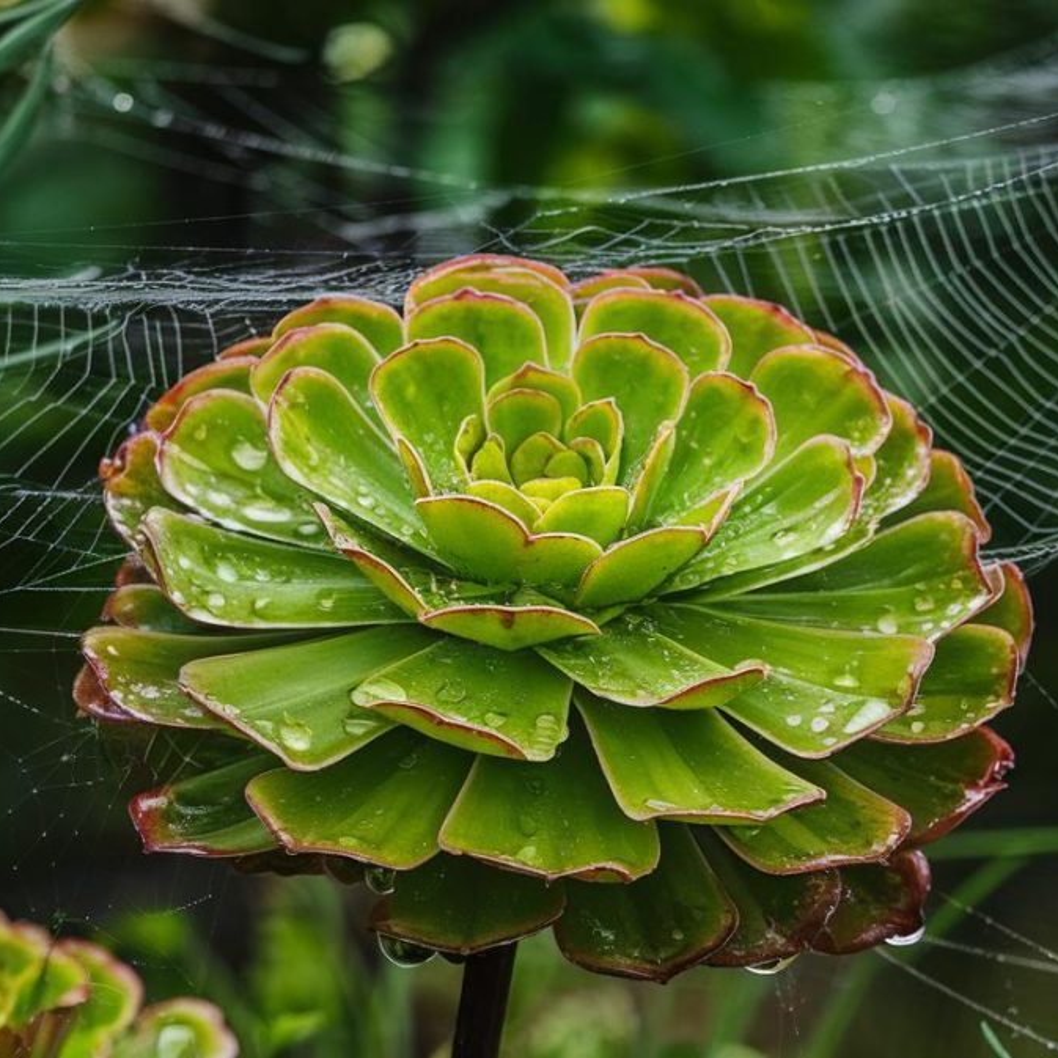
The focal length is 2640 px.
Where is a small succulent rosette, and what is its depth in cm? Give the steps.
Position in the image: (558, 620)
Opposite edges: (129, 544), (1005, 695)
Apparent size = sqrt((1005 - 129)^2 + (695 - 544)^2) = 889 px
True size: about 15.7 cm
Depth = focal length * true size / apparent size = 2640 * 15.7 / 889 = 46.6 cm
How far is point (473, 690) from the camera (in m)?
0.451
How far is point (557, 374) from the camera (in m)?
0.503
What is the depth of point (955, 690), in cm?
46.6
